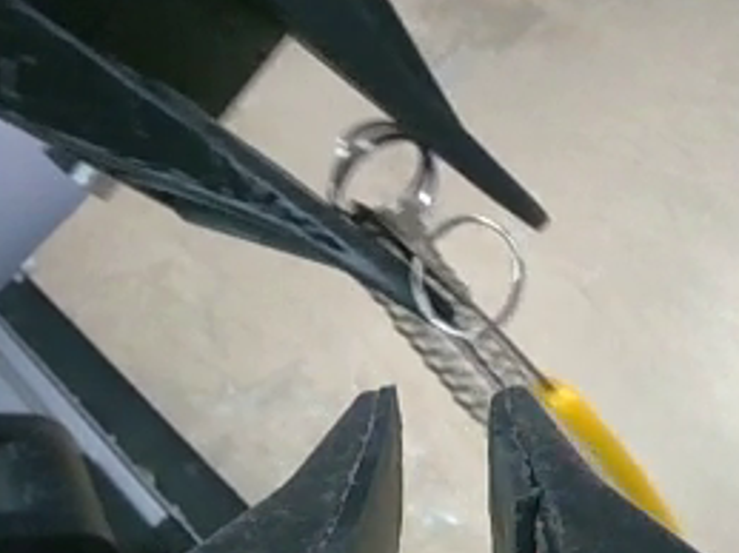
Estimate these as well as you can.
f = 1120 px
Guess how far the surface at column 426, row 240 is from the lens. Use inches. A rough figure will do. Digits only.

9

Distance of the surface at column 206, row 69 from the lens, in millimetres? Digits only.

245

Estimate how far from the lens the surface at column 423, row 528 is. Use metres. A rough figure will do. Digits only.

0.52

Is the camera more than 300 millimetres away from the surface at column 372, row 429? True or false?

false

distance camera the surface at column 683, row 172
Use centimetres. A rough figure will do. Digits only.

56

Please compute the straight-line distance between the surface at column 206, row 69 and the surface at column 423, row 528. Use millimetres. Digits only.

321

